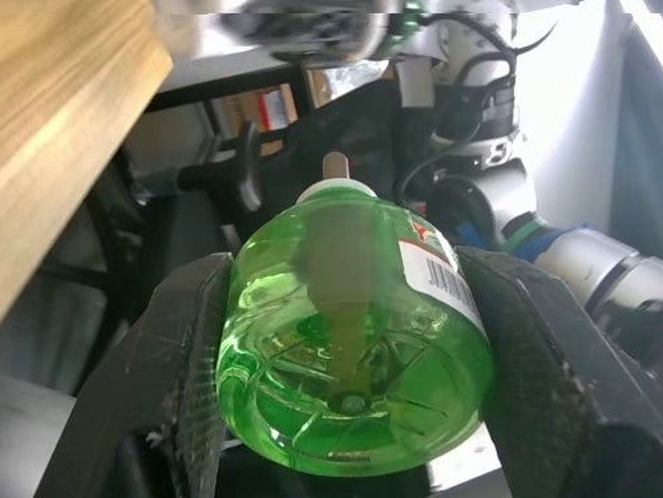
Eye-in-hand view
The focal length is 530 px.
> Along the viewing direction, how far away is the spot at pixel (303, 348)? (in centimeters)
7.8 centimeters from the camera.
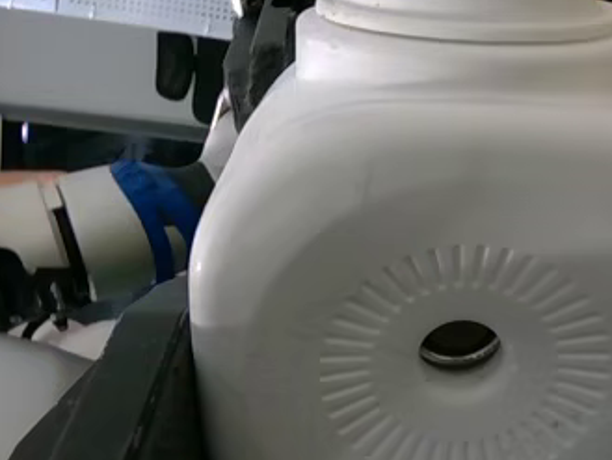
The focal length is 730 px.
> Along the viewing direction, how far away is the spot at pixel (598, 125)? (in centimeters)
6.4 centimeters from the camera.
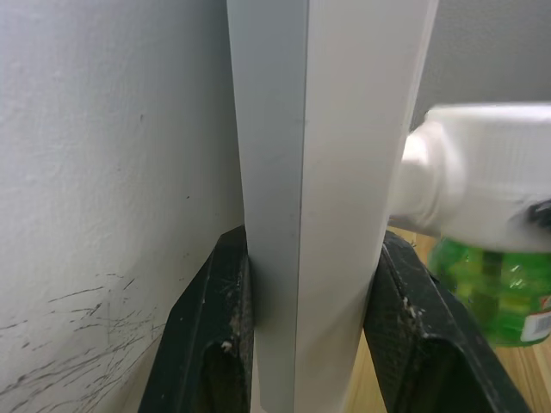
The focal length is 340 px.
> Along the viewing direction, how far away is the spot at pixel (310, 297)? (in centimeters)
7.0 centimeters from the camera.
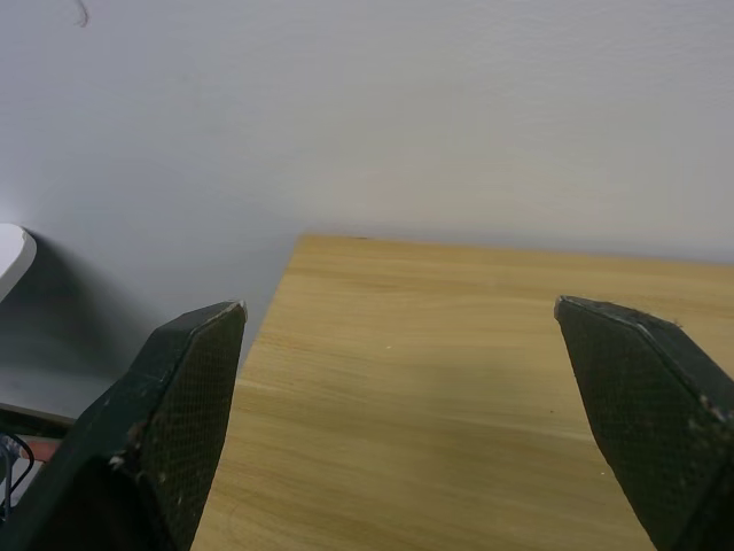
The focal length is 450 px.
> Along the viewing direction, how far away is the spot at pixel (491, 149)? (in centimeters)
20.9 centimeters from the camera.
